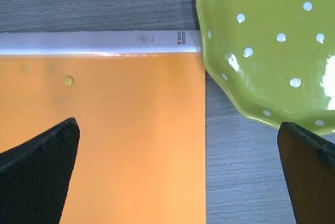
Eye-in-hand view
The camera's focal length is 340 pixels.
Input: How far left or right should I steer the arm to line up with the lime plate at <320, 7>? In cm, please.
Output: 11.5 centimeters right
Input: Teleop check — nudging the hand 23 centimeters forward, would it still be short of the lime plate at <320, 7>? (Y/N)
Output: N
